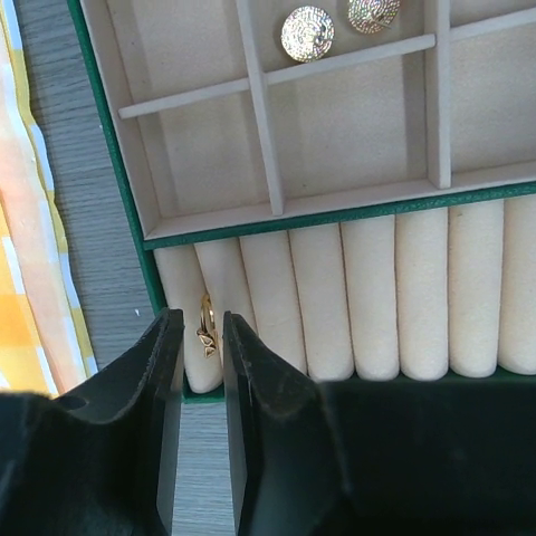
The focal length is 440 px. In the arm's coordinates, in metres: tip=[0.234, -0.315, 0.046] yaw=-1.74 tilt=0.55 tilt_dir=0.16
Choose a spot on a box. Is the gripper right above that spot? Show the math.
Box: at (236, 140)
Spot straight below the gripper: (210, 303)
Offset right in the image ≈ 0.006 m
Offset up in the image ≈ 0.058 m
Image right, in the arm's axes = (cos(yaw), sin(yaw)) = (cos(-1.74), sin(-1.74)) = (-0.168, -0.986)
Image up, in the arm's axes = (-sin(yaw), cos(yaw)) = (0.986, -0.168)
Move = offset right × image right + offset up × image up = 0.006 × (-0.168, -0.986) + 0.058 × (0.986, -0.168) = (0.056, -0.016) m
Target = tip + move = (0.234, -0.315) + (0.056, -0.016) = (0.290, -0.331) m
Distance to move = √(0.056² + (-0.016)²) = 0.058 m
Lined up (within 0.02 m)? 0.058 ≥ 0.02, so no
